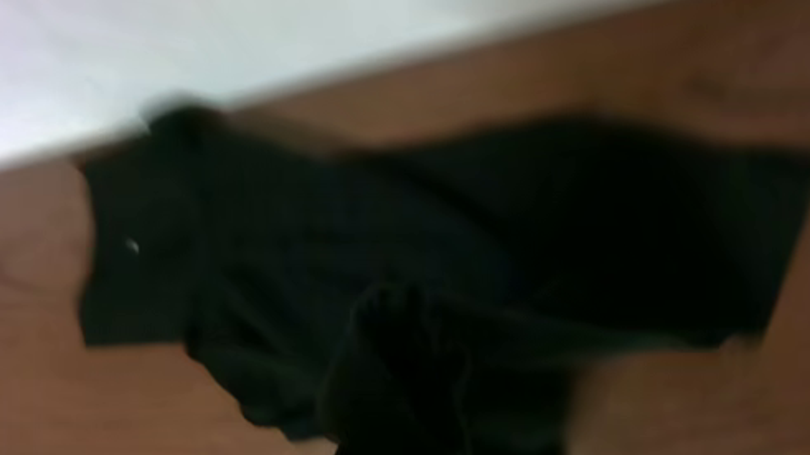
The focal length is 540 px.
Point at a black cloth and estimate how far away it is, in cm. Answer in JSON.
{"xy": [459, 238], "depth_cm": 37.0}
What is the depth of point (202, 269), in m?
0.430
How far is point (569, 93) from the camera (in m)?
0.362
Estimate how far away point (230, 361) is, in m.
0.409
